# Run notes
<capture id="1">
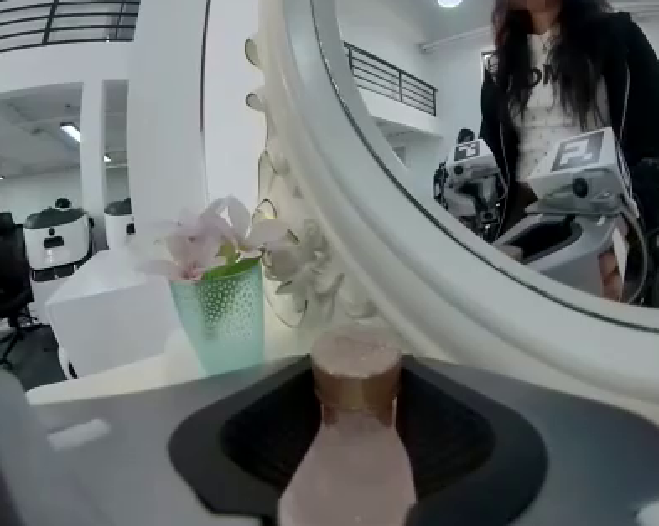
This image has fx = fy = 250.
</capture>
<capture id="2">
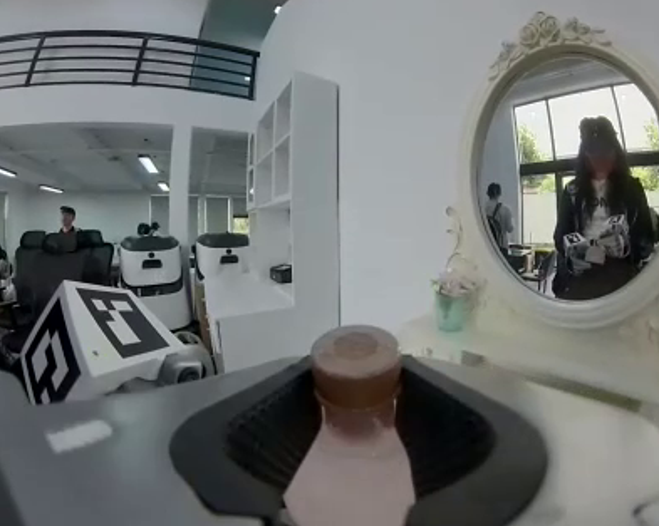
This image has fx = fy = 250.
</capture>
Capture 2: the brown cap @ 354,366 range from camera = 9.4 centimetres
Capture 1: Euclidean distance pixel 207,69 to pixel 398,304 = 96.1 centimetres
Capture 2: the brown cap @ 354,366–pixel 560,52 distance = 70.6 centimetres
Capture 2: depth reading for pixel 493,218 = 53.9 centimetres
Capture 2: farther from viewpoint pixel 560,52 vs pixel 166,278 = pixel 166,278
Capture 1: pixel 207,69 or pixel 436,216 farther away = pixel 207,69
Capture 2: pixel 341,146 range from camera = 116.8 centimetres
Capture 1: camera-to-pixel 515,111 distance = 39.8 centimetres
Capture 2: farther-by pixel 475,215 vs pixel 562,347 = 15.7 centimetres
